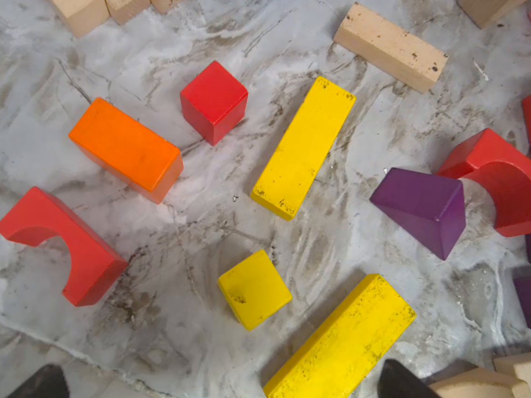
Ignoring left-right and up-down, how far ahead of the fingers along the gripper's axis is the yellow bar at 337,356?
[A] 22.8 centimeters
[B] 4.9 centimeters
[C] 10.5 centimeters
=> B
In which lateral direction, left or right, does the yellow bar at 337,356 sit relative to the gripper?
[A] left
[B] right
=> B
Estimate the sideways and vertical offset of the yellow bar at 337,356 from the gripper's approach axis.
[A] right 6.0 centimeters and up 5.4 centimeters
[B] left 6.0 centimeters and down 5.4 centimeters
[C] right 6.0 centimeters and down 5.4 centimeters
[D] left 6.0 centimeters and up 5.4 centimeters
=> C
